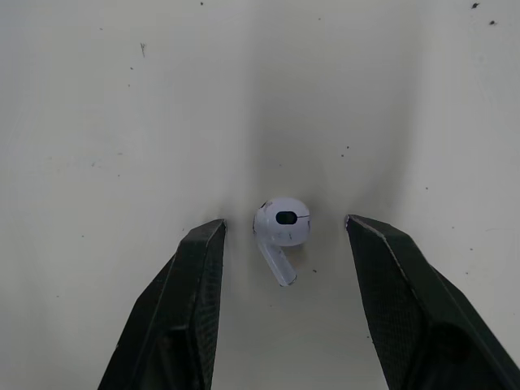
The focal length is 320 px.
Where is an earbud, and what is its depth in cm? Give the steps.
Location: (280, 223)
Opposite edges: (269, 266), (289, 198)
Span in the image = √((289 - 269)² + (266 - 198)²) = 71 px
Real span ≈ 2.3 cm
Depth = focal length · real span / span in the image = 320 · 2.3 / 71 = 10.4 cm
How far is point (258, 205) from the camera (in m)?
0.103
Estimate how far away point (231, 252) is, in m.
0.106
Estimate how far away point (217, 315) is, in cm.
8.9
